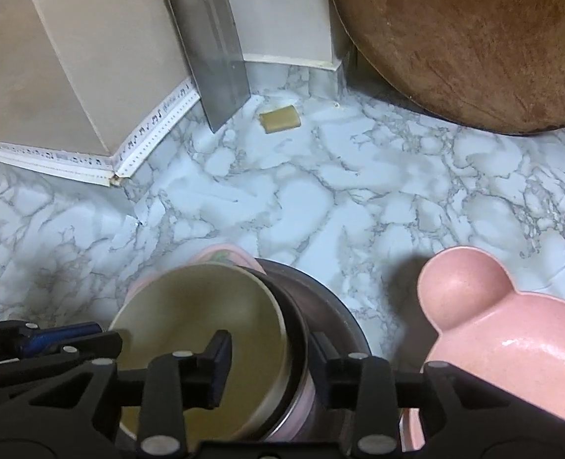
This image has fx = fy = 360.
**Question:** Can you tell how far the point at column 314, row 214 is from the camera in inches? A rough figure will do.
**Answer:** 14 in.

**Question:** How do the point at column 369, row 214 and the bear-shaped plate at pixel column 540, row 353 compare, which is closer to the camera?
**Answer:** The bear-shaped plate at pixel column 540, row 353.

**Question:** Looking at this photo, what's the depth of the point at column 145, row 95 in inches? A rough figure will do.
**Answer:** 13 in.

